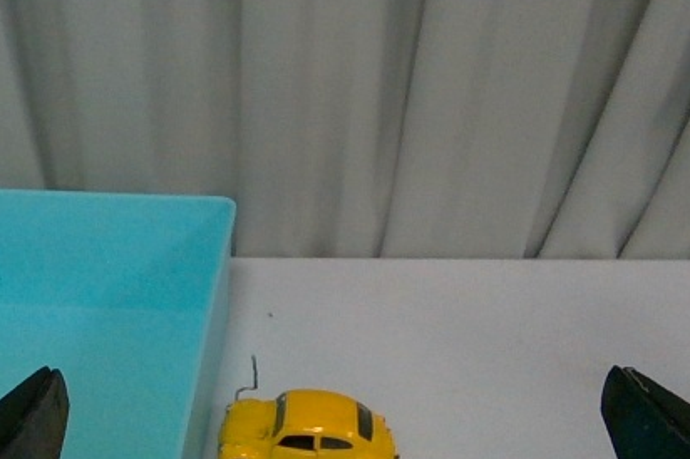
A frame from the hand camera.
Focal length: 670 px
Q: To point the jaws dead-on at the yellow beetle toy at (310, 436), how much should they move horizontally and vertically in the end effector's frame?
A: right 1.8 cm, then down 22.0 cm
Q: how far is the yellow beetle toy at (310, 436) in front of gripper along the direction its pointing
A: 19.2 cm
